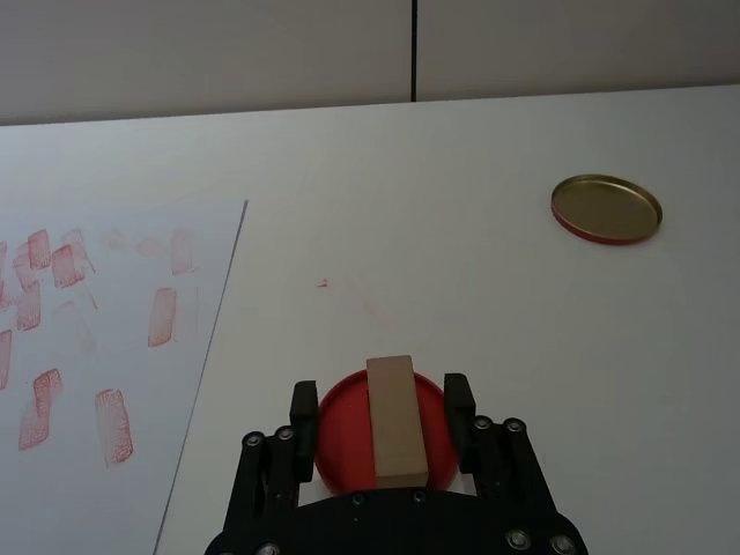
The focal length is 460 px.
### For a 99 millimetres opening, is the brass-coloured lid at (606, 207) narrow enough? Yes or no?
yes

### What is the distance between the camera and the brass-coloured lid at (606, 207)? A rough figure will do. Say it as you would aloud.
two hundred eighty-six millimetres

